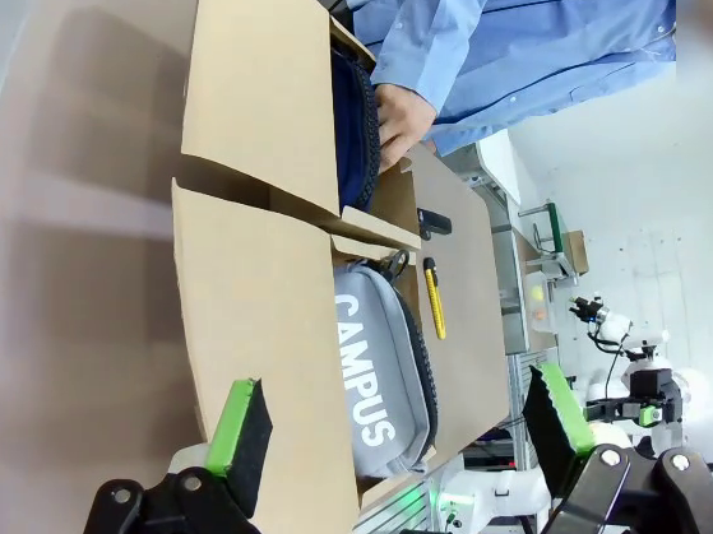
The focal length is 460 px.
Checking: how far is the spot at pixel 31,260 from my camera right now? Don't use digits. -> ten inches
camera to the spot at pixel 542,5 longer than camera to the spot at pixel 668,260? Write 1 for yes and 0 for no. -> 0
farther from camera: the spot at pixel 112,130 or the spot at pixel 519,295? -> the spot at pixel 519,295
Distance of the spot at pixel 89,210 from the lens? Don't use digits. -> eleven inches
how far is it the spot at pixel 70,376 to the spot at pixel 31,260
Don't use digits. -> three inches
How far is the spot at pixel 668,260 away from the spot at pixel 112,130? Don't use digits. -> one hundred thirty-two inches
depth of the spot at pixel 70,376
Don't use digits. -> ten inches
